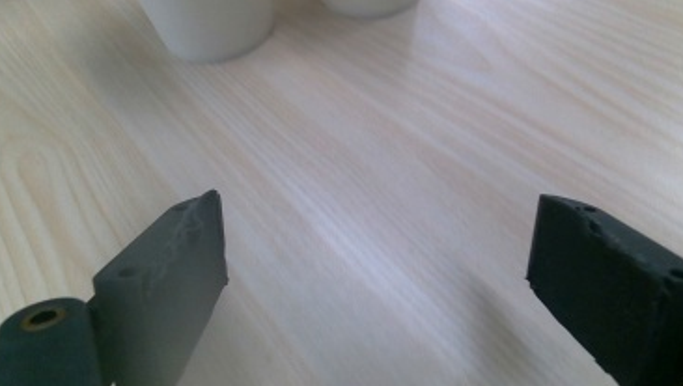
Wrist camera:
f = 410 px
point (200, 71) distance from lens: 0.185 m.
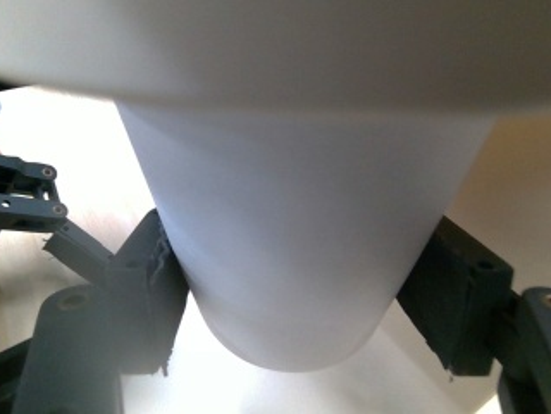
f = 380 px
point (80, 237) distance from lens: 0.191 m.
